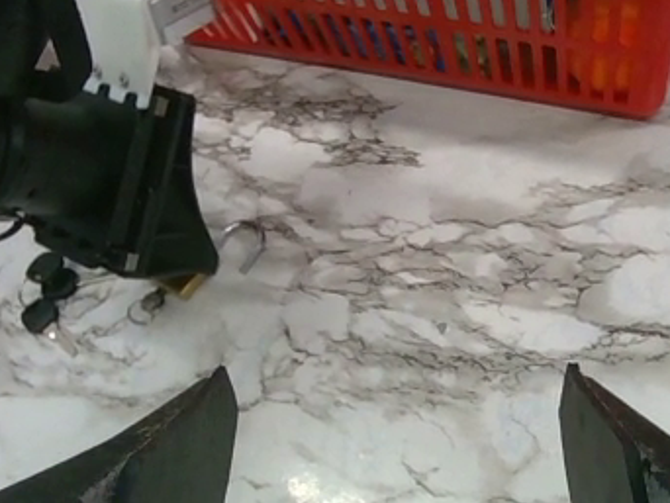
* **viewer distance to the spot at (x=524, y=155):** 46.9 cm
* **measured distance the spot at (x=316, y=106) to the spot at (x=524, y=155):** 15.5 cm
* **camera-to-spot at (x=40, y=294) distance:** 52.7 cm
